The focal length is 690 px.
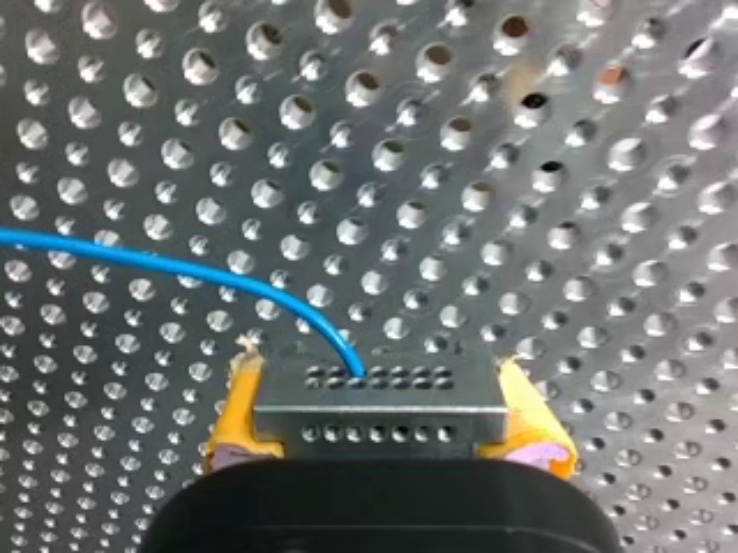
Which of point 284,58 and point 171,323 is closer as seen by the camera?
point 284,58

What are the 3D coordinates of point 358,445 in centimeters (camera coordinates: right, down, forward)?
(-0.2, 2.8, 11.4)

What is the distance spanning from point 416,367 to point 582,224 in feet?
0.33

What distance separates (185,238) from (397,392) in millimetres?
132

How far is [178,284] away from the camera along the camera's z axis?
0.779ft

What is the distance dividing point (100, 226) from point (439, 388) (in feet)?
0.50

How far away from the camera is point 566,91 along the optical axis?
0.18 metres

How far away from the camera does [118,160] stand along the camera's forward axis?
0.21 metres

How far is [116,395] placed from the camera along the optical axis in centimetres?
27.8

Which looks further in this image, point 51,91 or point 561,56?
point 51,91

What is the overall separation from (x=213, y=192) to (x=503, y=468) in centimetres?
15.1

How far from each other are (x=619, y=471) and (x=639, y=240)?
102 mm

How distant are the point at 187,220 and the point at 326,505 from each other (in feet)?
0.51

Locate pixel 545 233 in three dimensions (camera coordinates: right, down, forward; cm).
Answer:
(5.2, -1.3, 20.5)

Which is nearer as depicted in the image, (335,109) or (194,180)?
(335,109)

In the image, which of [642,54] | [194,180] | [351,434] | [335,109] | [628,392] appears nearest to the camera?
[351,434]

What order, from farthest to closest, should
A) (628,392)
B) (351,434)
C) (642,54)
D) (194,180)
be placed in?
(628,392) > (194,180) > (642,54) > (351,434)

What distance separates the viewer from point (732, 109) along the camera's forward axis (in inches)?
6.93

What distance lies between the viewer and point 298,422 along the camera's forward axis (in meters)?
0.11

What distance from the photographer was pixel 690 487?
0.26 metres

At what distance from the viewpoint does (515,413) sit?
11.8 centimetres

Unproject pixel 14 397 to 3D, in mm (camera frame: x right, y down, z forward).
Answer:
(-146, 50, 286)

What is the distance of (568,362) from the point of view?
235 mm
